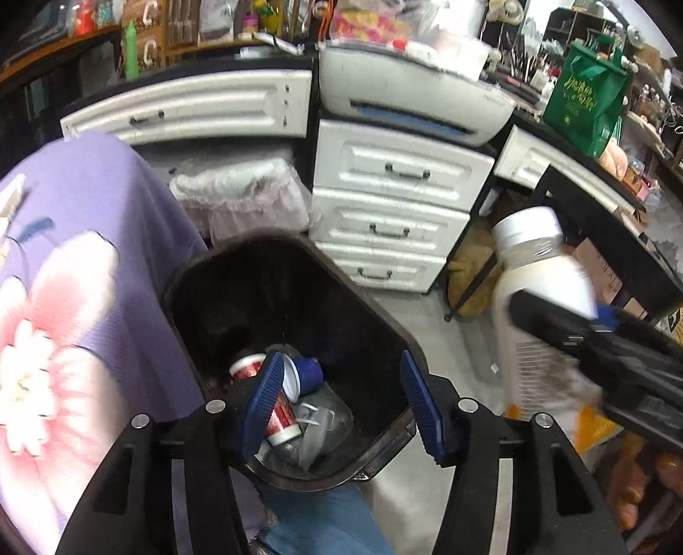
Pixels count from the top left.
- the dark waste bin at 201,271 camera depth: 32 cm
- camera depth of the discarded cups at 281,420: 42 cm
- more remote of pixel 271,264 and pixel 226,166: pixel 226,166
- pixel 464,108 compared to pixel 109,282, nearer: pixel 109,282
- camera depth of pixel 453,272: 92 cm
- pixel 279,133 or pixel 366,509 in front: pixel 366,509
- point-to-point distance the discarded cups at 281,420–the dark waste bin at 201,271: 29 cm
